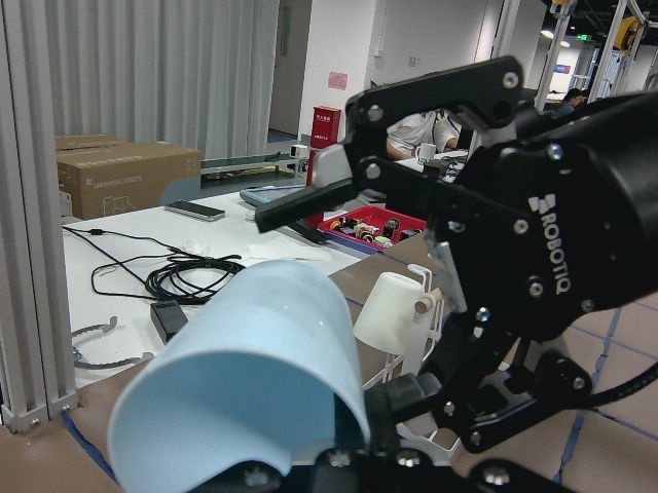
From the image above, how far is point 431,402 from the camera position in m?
0.19

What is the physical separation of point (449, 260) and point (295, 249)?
1.06m

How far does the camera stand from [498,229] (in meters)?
0.17

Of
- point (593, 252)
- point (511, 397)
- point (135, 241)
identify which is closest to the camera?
point (593, 252)

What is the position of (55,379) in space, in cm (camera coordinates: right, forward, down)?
(-28.3, 48.2, 13.6)

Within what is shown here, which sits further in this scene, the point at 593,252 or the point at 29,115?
the point at 29,115

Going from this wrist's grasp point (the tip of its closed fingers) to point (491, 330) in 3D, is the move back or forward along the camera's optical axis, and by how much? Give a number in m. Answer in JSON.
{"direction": "forward", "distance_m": 0.026}

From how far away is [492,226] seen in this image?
0.573 ft

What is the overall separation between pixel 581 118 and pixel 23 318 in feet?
1.55

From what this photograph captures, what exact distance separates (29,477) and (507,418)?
1.463 ft

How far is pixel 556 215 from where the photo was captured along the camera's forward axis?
0.583 feet

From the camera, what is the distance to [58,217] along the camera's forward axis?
0.43 meters

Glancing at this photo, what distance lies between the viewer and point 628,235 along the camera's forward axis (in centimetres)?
16.4

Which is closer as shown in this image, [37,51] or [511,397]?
[511,397]

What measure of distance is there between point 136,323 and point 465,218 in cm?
77.0

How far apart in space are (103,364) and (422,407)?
638 mm

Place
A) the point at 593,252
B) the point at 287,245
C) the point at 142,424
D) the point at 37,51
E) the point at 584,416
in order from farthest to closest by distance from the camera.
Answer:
the point at 287,245 > the point at 584,416 > the point at 37,51 > the point at 593,252 > the point at 142,424

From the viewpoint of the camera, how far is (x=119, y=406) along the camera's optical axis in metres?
0.15

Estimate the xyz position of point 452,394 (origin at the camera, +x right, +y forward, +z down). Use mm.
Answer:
(48, 192, 60)

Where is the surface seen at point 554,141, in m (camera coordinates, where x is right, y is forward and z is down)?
(0.081, 0.175, -0.039)

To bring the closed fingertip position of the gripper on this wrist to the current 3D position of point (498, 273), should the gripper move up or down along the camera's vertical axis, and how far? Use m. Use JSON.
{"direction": "up", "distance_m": 0.048}

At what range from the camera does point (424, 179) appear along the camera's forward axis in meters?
0.17

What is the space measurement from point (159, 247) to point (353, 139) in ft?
3.45

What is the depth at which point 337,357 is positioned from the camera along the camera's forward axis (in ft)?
0.47

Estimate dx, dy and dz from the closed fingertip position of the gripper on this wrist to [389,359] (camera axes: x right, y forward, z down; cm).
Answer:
(6.3, 47.3, 9.3)

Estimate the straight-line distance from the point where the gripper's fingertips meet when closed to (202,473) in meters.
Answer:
0.06

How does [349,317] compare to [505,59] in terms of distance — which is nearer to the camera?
[505,59]
